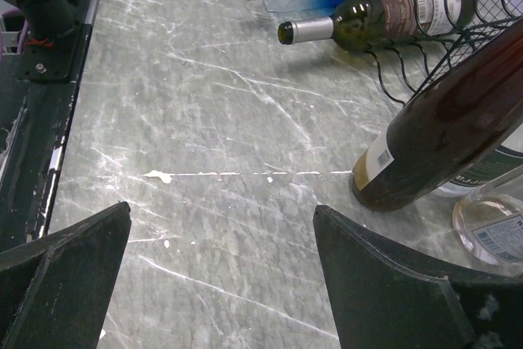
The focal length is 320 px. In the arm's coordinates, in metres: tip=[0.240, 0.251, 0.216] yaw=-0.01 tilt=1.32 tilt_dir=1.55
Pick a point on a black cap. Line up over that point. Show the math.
Black cap: at (285, 28)
Where the gripper would land: (219, 275)
Offset right in the image: about 0.079 m
Offset up in the image: about 0.299 m
Image right, in the arm's axes = (cos(yaw), sin(yaw)) = (cos(-0.01), sin(-0.01)) = (1.000, -0.010)
Image up, in the arm's axes = (-sin(yaw), cos(yaw)) = (0.010, 1.000)
Move = offset right * image right + offset up * image up = 0.079 * (1.000, -0.010) + 0.299 * (0.010, 1.000) = (0.082, 0.298) m
Goal = tip + move = (0.240, 0.251) + (0.082, 0.298) = (0.322, 0.549) m
Distance to move = sqrt(0.082^2 + 0.298^2) = 0.309 m
Lined up before moving (within 0.02 m)? 0.309 >= 0.02, so no
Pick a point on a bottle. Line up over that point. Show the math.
Bottle: at (458, 119)
Where the gripper would land: (219, 275)
Offset right in the image: about 0.178 m
Offset up in the image: about 0.091 m
Image right, in the arm's axes = (cos(yaw), sin(yaw)) = (cos(-0.01), sin(-0.01)) = (1.000, -0.010)
Image up, in the arm's axes = (-sin(yaw), cos(yaw)) = (0.010, 1.000)
Move = offset right * image right + offset up * image up = 0.178 * (1.000, -0.010) + 0.091 * (0.010, 1.000) = (0.179, 0.089) m
Goal = tip + move = (0.240, 0.251) + (0.179, 0.089) = (0.419, 0.340) m
Distance to move = sqrt(0.179^2 + 0.089^2) = 0.200 m
Lined up before moving (within 0.02 m)? 0.200 >= 0.02, so no
